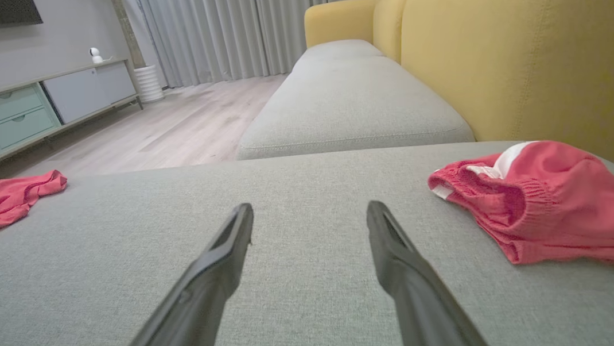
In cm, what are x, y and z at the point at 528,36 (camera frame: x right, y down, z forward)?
(37.6, -23.2, 47.8)

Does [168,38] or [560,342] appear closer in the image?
[560,342]

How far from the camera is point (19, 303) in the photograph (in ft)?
0.823

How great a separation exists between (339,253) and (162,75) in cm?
439.0

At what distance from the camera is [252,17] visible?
348.8 centimetres

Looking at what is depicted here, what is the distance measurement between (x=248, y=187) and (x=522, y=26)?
1.763ft

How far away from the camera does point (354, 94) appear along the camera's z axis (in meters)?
0.798

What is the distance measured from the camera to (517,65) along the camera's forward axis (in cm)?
50.8

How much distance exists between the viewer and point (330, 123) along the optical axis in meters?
0.662

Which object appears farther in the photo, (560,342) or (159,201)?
(159,201)

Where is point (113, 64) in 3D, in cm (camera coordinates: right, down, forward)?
(-175.6, -98.7, 255.8)

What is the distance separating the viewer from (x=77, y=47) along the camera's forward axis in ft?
8.457

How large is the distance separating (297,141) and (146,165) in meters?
1.281

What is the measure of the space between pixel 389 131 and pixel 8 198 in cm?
70.9

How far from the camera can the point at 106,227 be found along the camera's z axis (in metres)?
0.338

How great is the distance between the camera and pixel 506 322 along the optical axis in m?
0.184

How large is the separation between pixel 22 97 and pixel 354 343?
255.0cm

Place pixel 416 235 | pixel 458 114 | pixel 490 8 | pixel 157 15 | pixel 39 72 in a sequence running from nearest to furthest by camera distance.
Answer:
1. pixel 416 235
2. pixel 490 8
3. pixel 458 114
4. pixel 39 72
5. pixel 157 15

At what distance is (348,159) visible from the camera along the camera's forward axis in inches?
17.13

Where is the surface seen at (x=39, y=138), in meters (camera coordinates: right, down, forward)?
(-1.820, -0.235, 1.868)

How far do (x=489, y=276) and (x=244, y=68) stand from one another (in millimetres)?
3966

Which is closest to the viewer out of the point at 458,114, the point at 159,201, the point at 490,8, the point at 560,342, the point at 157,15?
the point at 560,342

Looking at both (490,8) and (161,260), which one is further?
(490,8)
